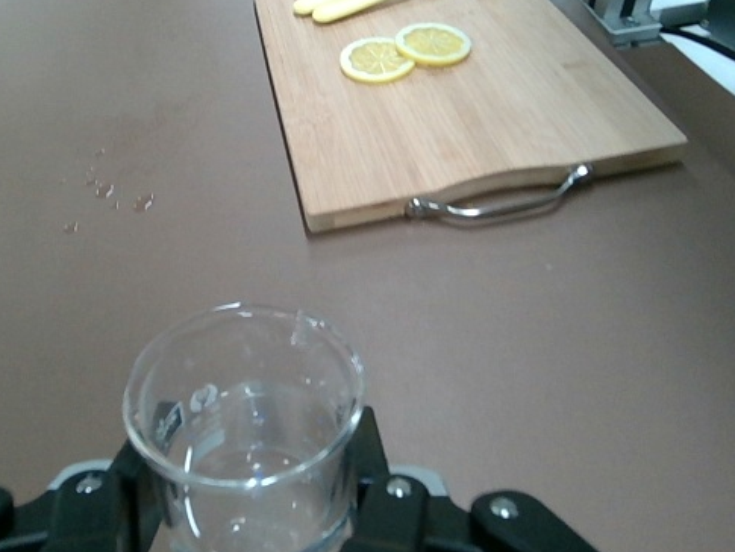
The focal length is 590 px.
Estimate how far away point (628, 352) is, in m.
0.279
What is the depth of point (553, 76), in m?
0.409
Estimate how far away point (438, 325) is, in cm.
30.2
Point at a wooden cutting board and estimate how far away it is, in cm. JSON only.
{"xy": [535, 106], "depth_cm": 38.7}
